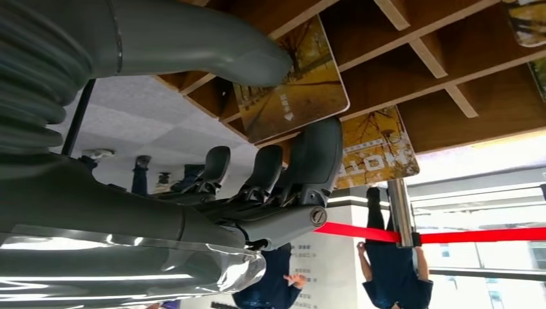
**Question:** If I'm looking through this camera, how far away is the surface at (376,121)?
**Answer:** 18.7 centimeters

